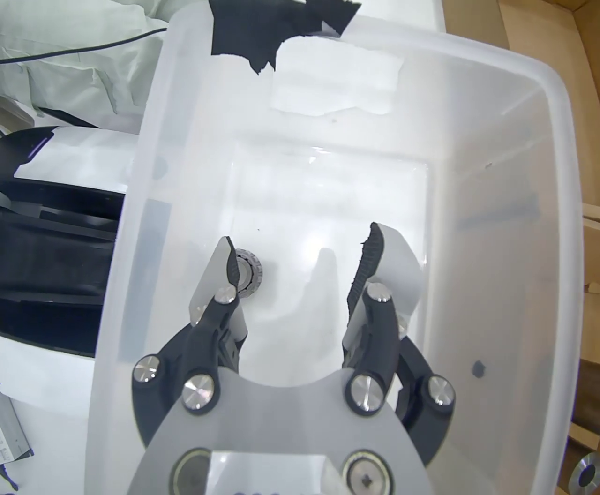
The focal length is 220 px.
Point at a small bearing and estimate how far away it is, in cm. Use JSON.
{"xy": [249, 276], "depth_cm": 16.5}
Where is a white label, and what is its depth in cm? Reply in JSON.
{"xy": [333, 80], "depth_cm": 12.1}
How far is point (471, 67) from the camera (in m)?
0.10
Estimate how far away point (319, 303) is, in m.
0.17
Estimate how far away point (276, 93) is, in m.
0.14
